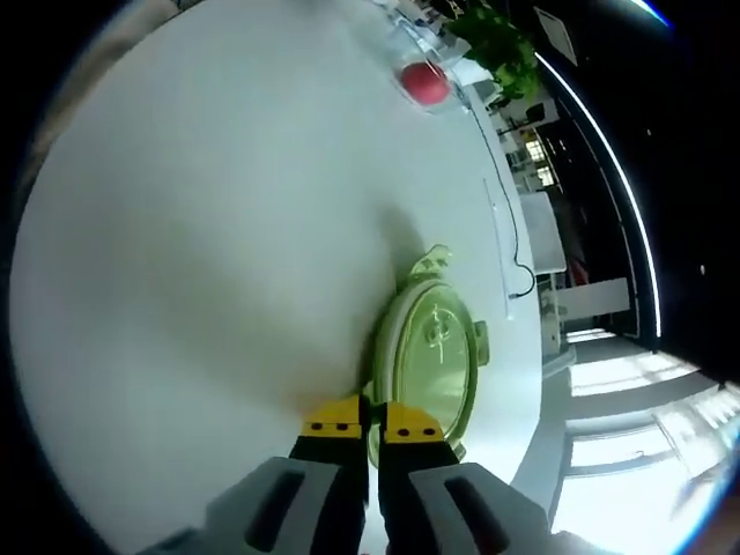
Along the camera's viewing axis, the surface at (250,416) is 8.3 centimetres out.
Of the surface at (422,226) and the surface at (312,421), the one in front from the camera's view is the surface at (312,421).
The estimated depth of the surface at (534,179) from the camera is 419.7 centimetres.
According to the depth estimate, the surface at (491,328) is 32.1 centimetres from the camera.
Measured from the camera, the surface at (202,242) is 8.1 centimetres away.
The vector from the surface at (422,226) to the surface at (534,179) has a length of 558.7 centimetres.
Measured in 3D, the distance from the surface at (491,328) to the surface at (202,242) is 34.3 centimetres.
